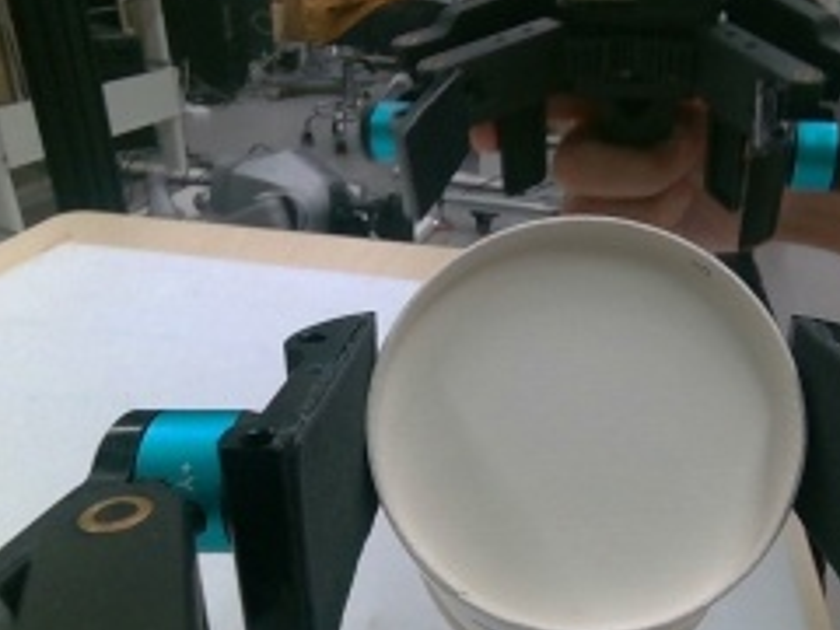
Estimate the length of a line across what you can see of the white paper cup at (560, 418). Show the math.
Physical size ≈ 4.8 cm
Endpoints: (426, 284), (728, 586)
Size in pixels = √((728 − 426)² + (586 − 284)²) = 427 px
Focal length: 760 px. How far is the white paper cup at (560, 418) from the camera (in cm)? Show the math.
Depth = focal length × physical size / size in pixels = 760 × 4.8 / 427 = 8.5 cm
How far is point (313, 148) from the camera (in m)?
3.010
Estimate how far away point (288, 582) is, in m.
0.075
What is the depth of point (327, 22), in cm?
276.4
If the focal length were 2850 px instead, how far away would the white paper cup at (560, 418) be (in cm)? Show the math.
Depth = focal length × physical size / size in pixels = 2850 × 4.8 / 427 = 32.0 cm
